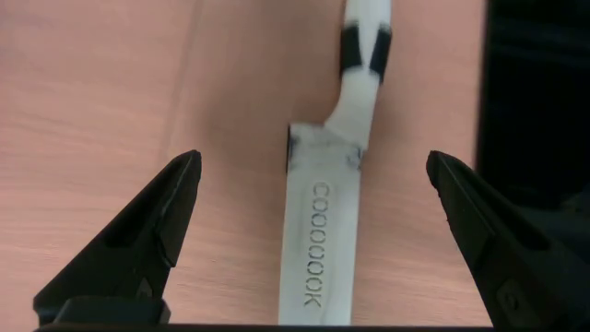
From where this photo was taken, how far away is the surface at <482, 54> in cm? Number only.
22.6
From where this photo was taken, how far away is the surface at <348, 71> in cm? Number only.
20.5
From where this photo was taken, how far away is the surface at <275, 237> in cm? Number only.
20.3
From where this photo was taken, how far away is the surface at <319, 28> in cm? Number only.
22.5
